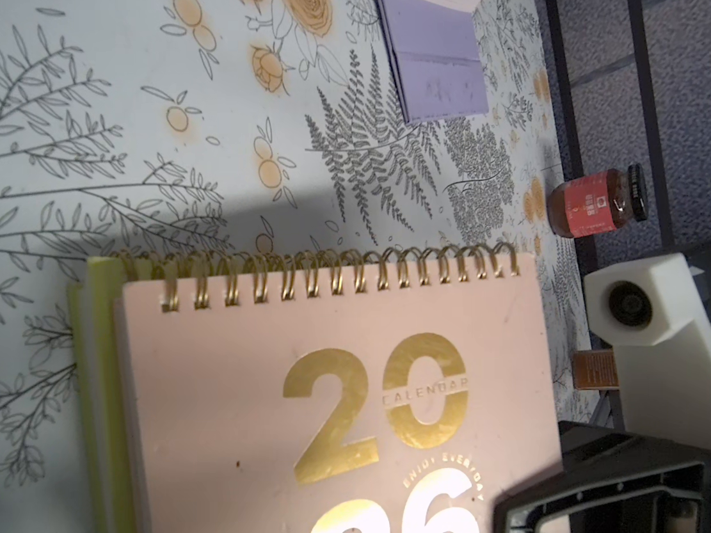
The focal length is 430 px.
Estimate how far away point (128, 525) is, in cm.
11.5
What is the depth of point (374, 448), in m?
0.13
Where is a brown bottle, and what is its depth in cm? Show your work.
Location: (596, 203)
Edge pixels: (591, 175), (602, 231)
Apparent size = √((602 - 591)² + (231 - 175)²) = 57 px
Actual size ≈ 5.8 cm
Depth = focal length · actual size / apparent size = 430 · 5.8 / 57 = 43.8 cm
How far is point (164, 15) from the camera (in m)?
0.15
